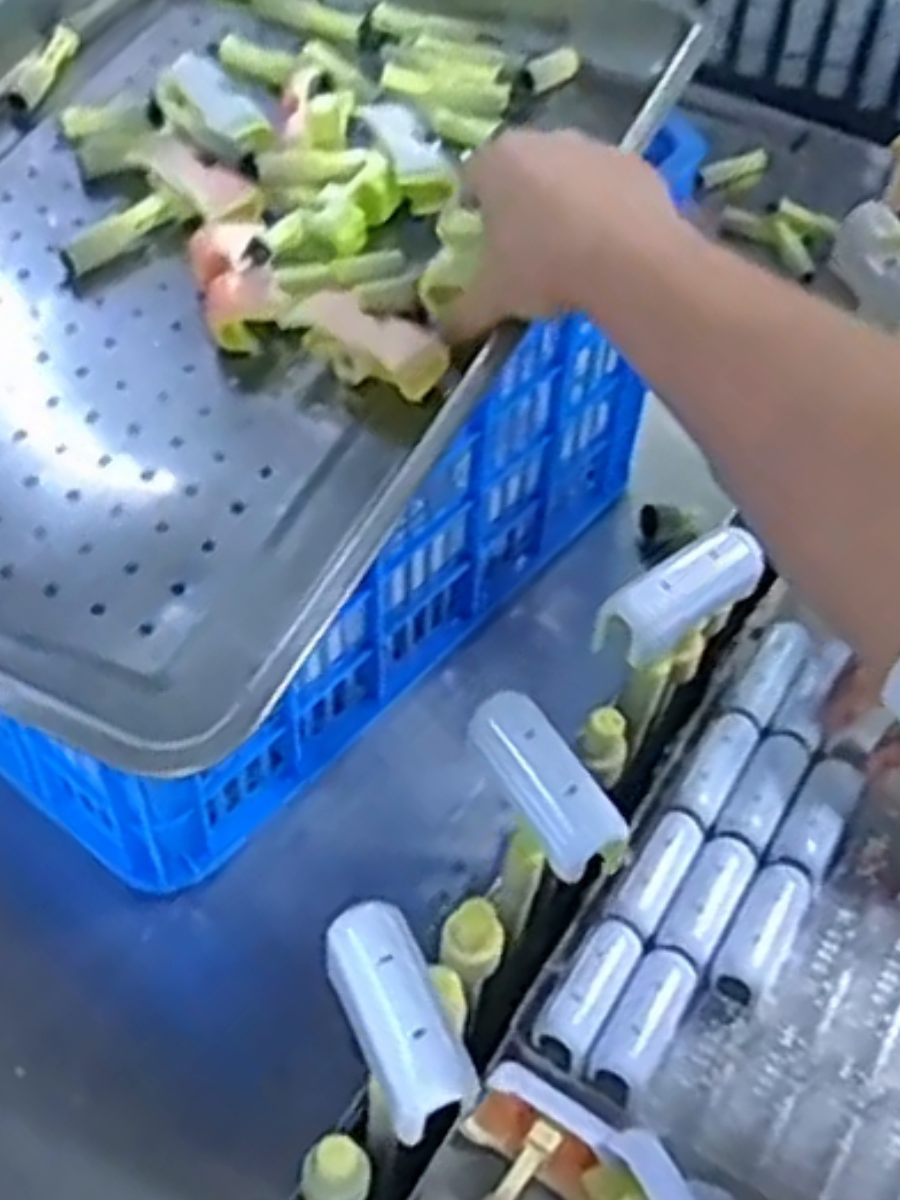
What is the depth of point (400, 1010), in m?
0.46
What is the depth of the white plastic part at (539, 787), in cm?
52.0
